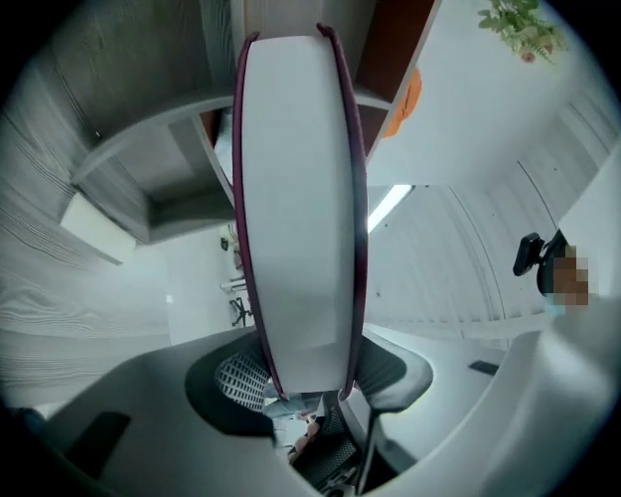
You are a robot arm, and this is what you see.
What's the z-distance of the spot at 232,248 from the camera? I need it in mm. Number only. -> 3044
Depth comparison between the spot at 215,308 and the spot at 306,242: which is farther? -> spot at 215,308
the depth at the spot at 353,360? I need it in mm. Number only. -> 75
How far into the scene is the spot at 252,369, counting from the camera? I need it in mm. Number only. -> 70
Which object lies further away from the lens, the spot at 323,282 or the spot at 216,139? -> spot at 216,139
